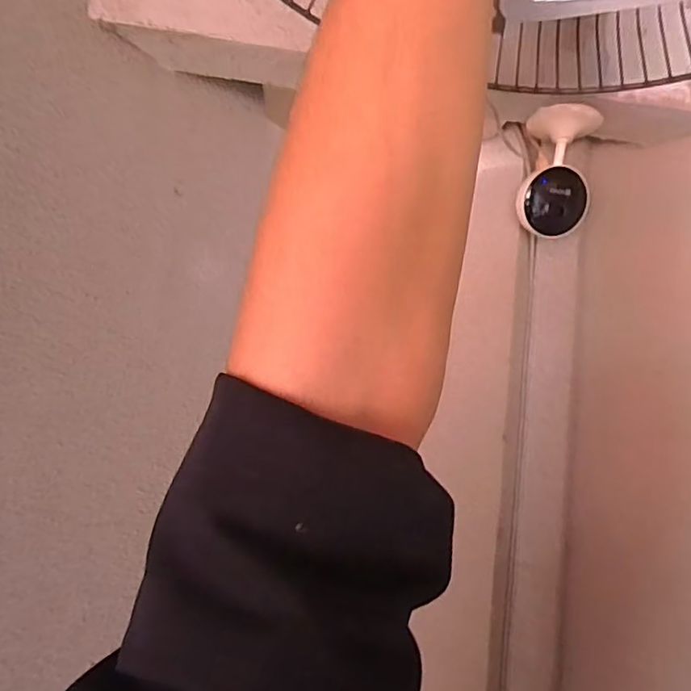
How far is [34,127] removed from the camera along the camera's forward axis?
382mm

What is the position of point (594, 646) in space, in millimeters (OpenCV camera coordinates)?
(234, 283, 517)

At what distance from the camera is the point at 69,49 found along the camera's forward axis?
0.402 metres

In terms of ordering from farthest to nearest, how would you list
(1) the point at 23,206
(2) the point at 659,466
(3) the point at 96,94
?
1. (2) the point at 659,466
2. (3) the point at 96,94
3. (1) the point at 23,206

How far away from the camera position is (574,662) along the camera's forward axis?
1.725 ft

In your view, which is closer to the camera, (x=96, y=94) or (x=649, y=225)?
(x=96, y=94)

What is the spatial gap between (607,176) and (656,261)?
98 millimetres

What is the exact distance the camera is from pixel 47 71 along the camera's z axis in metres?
0.390

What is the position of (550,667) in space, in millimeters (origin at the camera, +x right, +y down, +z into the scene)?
(191, 300, 513)

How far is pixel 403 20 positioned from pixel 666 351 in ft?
1.447

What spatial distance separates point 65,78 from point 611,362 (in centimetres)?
51.6

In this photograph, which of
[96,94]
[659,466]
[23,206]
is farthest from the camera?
[659,466]

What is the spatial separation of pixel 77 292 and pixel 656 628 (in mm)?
568

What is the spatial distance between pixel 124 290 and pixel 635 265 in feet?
1.491

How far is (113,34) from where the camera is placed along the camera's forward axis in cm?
41.7

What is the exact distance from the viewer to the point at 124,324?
0.439 metres

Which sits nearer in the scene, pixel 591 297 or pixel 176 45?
pixel 176 45

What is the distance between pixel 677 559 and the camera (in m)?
0.489

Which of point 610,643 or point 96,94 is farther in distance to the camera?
point 610,643

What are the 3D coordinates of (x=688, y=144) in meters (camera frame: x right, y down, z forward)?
(0.311, -0.182, 0.498)

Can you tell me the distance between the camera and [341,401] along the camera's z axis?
6.45 inches

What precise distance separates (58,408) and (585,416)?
461 millimetres

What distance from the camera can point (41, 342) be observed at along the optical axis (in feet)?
1.302
